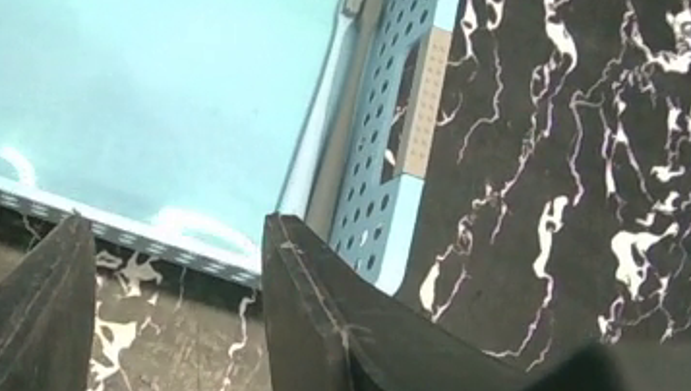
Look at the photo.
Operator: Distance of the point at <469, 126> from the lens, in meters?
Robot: 0.517
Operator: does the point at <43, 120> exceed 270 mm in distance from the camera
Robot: yes
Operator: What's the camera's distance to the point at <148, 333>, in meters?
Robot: 0.422
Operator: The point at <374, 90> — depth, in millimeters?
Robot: 468
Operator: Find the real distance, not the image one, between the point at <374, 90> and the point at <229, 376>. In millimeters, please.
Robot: 171
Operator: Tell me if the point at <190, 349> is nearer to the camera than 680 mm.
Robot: yes
